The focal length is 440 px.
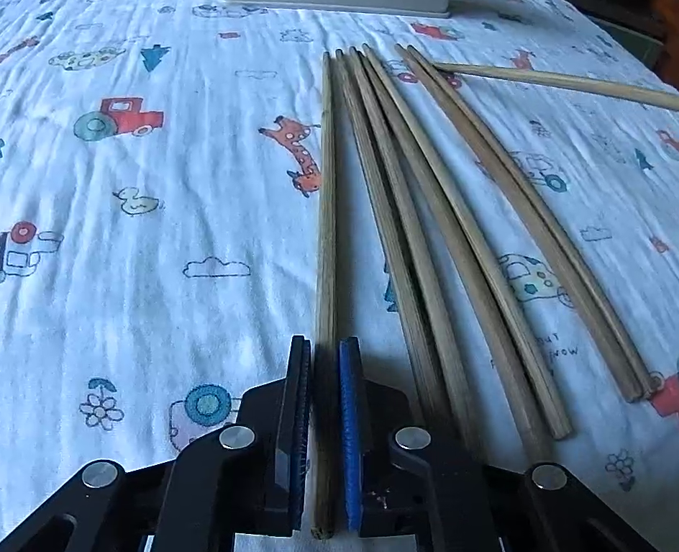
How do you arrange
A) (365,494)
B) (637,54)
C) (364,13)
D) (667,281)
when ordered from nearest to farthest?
1. (365,494)
2. (667,281)
3. (364,13)
4. (637,54)

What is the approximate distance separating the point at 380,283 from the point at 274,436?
0.078 metres

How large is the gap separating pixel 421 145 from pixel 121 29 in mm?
219

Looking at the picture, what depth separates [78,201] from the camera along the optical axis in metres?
0.151

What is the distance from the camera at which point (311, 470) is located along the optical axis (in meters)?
0.111

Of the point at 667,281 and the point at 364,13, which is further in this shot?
the point at 364,13

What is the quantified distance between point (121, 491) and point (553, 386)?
127 millimetres

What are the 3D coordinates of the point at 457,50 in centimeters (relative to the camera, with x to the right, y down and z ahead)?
(8.4, -15.4, 27.2)

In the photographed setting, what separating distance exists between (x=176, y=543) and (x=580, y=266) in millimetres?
172

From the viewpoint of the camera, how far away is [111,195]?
15.5 cm

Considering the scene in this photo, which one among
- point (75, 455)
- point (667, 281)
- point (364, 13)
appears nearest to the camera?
point (75, 455)

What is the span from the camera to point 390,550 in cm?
10.1

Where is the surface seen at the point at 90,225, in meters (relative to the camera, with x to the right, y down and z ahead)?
(-0.092, -0.017, 0.145)

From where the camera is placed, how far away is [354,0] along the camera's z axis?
293 millimetres

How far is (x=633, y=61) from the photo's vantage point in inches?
15.23

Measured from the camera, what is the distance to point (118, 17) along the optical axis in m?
0.252

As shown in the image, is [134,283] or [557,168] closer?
[134,283]

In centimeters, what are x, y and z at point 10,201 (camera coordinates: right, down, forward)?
(-13.6, -2.8, 14.4)

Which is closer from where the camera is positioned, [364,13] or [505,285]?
[505,285]

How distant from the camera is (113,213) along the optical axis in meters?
0.150

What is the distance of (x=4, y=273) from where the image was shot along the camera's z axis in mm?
127

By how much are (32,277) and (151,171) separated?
0.065 metres

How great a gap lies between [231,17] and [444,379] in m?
0.268
